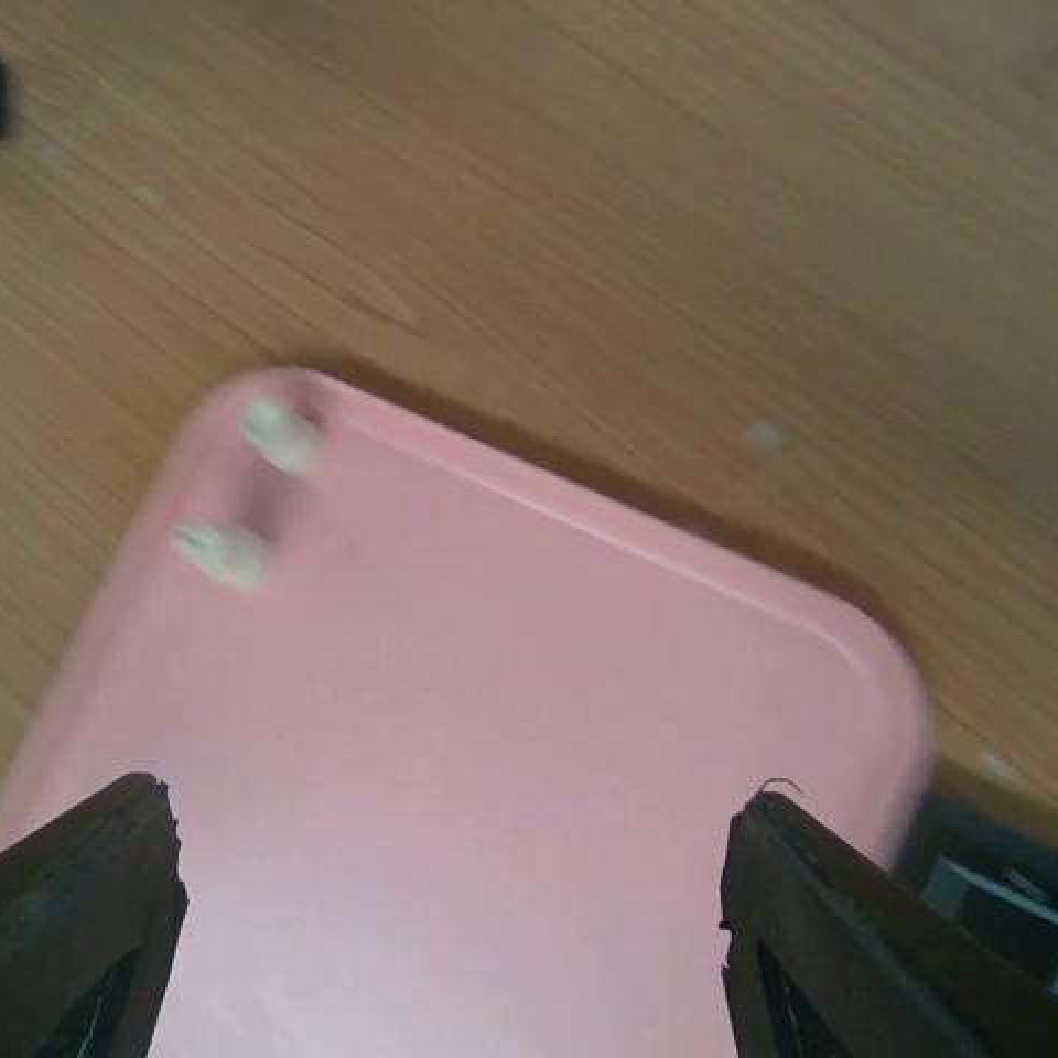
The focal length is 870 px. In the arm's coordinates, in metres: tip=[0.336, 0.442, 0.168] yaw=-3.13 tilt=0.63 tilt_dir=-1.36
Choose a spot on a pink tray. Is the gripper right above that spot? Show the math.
Pink tray: pixel (459, 754)
Where the gripper would land: (540, 739)
Offset right in the picture ~ -0.023 m
Offset up in the picture ~ -0.005 m
Picture right, in the arm's axes = (cos(yaw), sin(yaw)) = (cos(-3.13), sin(-3.13)) = (-1.000, -0.012)
Picture up, in the arm's axes = (-sin(yaw), cos(yaw)) = (0.012, -1.000)
Move = offset right * picture right + offset up * picture up = -0.023 * (-1.000, -0.012) + (-0.005) * (0.012, -1.000) = (0.023, 0.005) m
New position = tip + move = (0.336, 0.442) + (0.023, 0.005) = (0.359, 0.447) m
Length of the move = sqrt(0.023**2 + 0.005**2) = 0.024 m
Lined up (within 0.02 m)? 0.024 >= 0.02, so no
